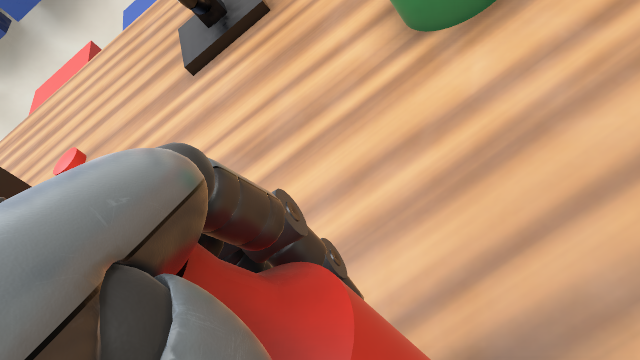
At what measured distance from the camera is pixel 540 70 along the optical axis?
326 millimetres

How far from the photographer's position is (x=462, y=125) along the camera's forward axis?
0.34 meters

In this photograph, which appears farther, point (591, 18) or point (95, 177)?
point (591, 18)

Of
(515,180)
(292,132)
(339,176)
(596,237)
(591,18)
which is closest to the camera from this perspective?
(596,237)

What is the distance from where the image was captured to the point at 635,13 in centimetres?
30.9

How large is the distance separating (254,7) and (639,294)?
0.47 m

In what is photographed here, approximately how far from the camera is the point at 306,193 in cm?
38.7

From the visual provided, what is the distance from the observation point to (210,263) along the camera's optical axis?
133 mm

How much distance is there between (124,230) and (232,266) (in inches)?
2.11

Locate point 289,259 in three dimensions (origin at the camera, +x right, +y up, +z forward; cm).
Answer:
(-0.9, -2.5, 17.7)

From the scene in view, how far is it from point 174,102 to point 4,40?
277.1 centimetres

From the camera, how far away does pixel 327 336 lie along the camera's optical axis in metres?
0.14

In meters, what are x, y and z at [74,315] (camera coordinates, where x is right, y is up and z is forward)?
(-0.031, -0.017, 0.072)

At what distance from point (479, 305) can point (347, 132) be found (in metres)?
0.17

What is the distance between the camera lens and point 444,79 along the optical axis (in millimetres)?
371

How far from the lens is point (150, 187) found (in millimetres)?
106

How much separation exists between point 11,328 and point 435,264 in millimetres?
247

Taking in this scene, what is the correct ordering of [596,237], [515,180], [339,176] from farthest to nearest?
[339,176], [515,180], [596,237]

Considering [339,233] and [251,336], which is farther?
[339,233]

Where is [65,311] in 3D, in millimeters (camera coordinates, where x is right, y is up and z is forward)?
(-32, -16, 71)

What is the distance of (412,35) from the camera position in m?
0.42

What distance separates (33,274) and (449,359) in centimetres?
21.9

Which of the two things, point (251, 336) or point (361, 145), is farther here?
point (361, 145)
